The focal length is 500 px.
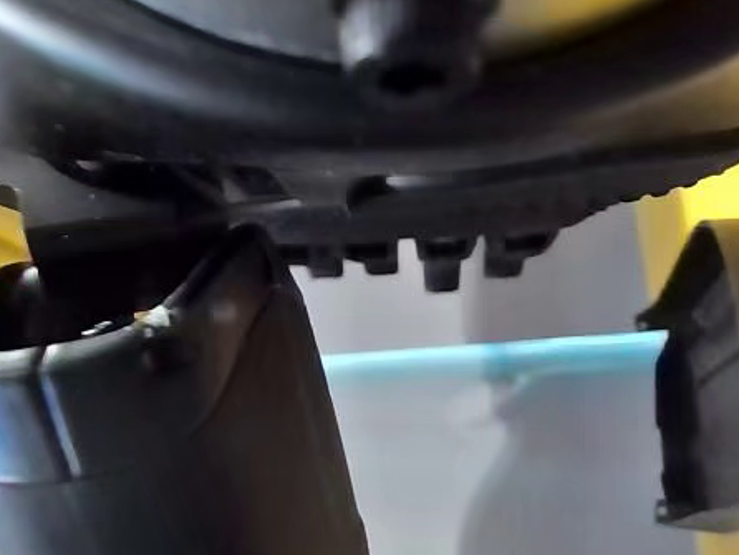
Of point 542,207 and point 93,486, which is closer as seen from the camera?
point 93,486

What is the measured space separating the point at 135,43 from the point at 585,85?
0.05 meters

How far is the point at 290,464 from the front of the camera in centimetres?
7.1

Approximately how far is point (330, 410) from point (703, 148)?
0.07 m

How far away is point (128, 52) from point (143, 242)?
25 millimetres

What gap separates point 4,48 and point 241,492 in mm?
57

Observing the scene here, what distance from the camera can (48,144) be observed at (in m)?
0.06

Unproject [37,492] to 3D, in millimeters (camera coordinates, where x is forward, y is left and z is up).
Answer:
(57, 39, -26)

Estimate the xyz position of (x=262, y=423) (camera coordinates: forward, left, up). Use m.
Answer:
(0.066, 0.014, -0.020)

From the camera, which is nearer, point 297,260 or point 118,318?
point 118,318

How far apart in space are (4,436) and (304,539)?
0.137ft

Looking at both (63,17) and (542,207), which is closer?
(63,17)

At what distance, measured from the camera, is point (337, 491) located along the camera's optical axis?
83mm

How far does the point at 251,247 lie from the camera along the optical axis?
71 mm

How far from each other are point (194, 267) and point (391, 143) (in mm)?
32

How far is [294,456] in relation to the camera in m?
0.07

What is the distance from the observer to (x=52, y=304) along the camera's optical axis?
7.2 cm

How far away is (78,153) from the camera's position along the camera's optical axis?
6.2 centimetres

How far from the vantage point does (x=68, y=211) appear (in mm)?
68

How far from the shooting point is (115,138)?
60 mm

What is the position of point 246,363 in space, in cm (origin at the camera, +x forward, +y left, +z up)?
(6.4, 1.6, -1.1)
